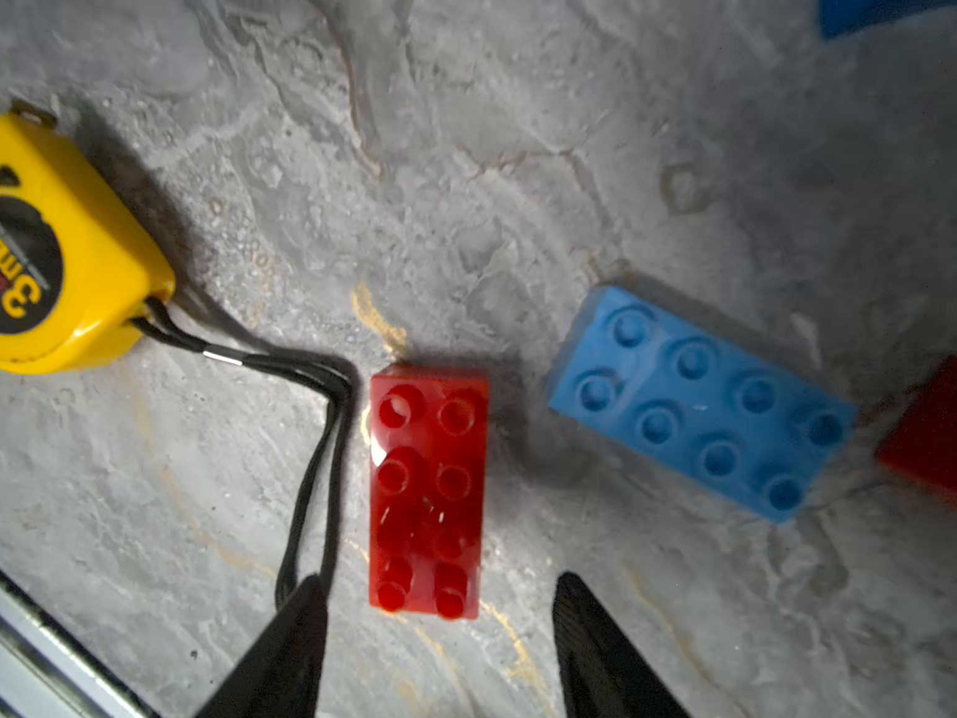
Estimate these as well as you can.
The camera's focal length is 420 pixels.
### Is it accurate to tell a viewer of this photo that the blue oblong brick near (696, 399) sits on the right side of the red oblong brick near (427, 490)?
Yes.

### Which direction, right or left as seen by the camera, moves the blue oblong brick near (696, 399) horizontally farther from the red oblong brick near (427, 490)?
Right.

